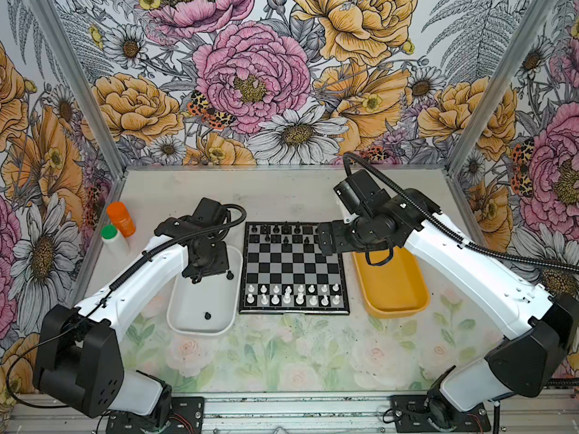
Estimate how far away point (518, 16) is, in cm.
90.4
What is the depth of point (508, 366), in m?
0.461
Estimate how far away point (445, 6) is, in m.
0.888
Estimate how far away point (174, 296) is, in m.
0.865
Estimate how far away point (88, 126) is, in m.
1.092
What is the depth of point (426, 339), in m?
0.859
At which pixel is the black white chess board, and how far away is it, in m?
(286, 268), 0.970 m
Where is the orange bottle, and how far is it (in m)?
(120, 216), 1.002 m
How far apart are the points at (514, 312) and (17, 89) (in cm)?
101.7
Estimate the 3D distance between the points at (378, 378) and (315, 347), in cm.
15.7
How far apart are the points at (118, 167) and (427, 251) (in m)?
1.096
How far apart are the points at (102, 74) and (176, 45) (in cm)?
24.2
